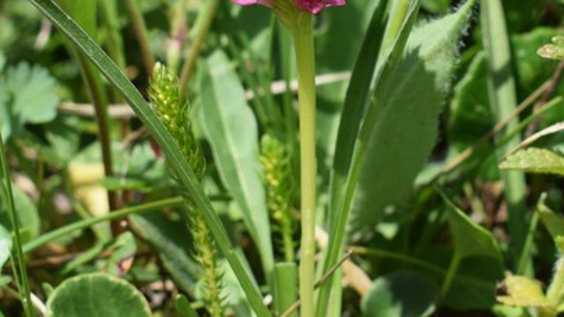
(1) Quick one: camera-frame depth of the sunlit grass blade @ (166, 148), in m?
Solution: Looks like 0.215 m.
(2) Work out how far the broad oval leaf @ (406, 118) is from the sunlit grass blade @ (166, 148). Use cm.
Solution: Just about 5.5 cm.
